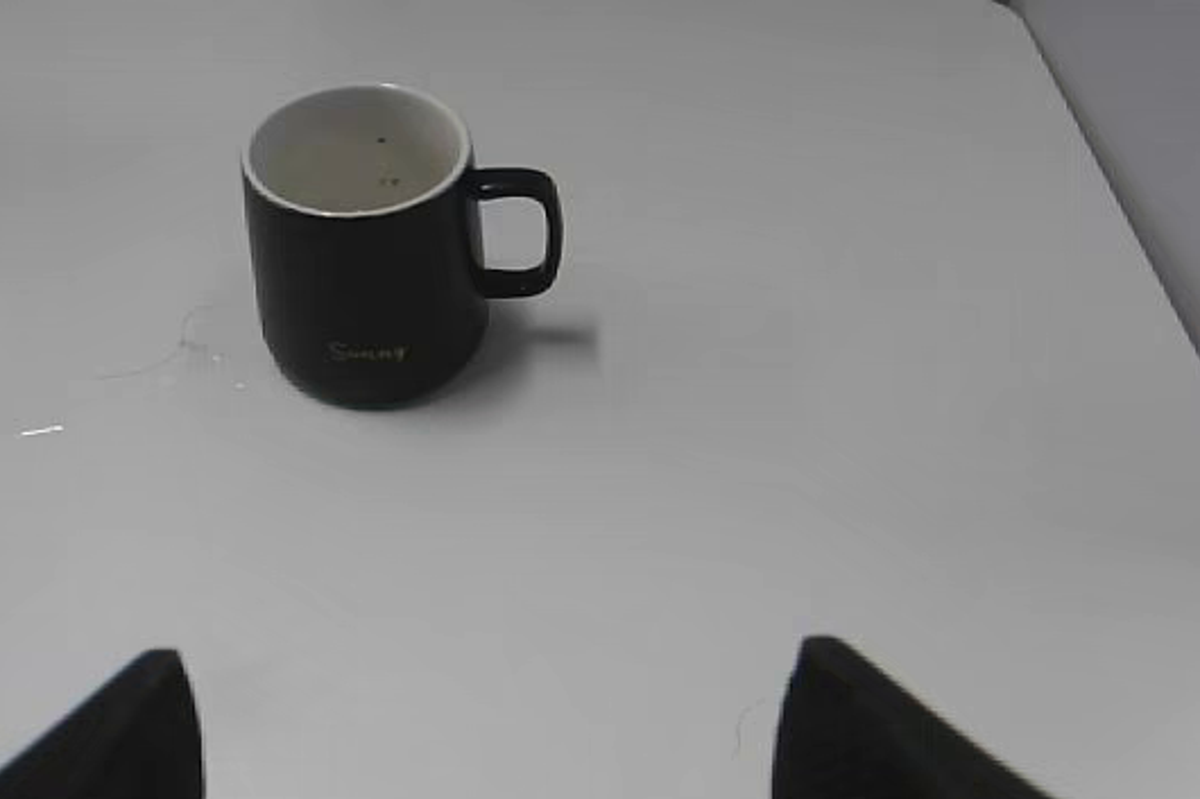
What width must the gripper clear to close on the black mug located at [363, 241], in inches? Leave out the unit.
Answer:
4.4
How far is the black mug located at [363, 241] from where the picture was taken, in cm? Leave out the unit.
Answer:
36.8
